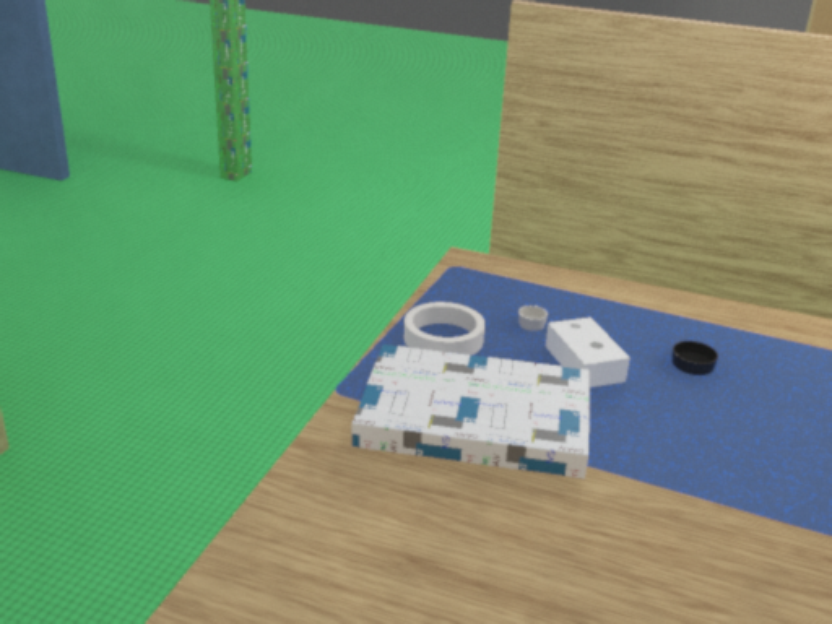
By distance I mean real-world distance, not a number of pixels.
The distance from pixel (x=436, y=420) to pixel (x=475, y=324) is 0.221 m.
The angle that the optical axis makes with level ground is 29°.
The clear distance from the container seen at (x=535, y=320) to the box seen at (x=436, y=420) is 0.119 m.
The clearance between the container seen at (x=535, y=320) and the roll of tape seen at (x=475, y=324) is 0.054 m.
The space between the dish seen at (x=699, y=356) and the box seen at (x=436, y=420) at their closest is 0.125 m.
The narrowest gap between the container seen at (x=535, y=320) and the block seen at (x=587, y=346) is 0.034 m.
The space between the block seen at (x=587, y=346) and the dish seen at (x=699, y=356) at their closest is 0.070 m.
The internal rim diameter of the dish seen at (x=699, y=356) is 0.048 m.
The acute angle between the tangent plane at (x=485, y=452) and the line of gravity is 0°.
